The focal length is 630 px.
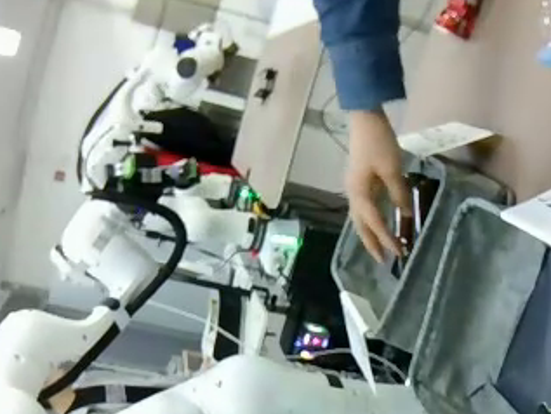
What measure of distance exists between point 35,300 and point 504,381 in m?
5.032

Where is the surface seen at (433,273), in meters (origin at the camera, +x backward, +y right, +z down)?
(-0.675, 0.172, 0.072)

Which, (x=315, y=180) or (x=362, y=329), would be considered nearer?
(x=362, y=329)

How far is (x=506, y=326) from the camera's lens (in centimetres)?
61.2

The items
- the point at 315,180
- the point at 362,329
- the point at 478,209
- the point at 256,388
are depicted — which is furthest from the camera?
the point at 315,180

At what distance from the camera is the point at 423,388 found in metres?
0.633

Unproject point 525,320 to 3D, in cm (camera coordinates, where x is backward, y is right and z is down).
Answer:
(-58.8, 24.8, 11.0)

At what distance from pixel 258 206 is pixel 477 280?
1.553 meters

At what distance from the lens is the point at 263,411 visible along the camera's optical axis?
849mm

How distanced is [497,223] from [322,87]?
1.505 m

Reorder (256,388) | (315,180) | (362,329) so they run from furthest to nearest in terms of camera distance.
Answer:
(315,180) → (256,388) → (362,329)

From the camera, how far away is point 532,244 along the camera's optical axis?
600mm

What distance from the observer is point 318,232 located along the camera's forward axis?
6.607ft

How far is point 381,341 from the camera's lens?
2.472ft

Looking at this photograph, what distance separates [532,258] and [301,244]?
4.616 ft

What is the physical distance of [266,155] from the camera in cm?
226.3

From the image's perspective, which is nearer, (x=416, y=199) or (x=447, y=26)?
(x=416, y=199)

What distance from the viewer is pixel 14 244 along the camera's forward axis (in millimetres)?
5081

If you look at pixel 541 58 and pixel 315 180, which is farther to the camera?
pixel 315 180

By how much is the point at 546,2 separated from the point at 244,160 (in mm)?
2131

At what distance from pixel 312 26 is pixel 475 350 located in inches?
63.38

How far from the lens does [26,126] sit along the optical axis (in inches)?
198.79

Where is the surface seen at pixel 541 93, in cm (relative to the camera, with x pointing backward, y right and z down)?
(-68.2, 30.2, -13.8)
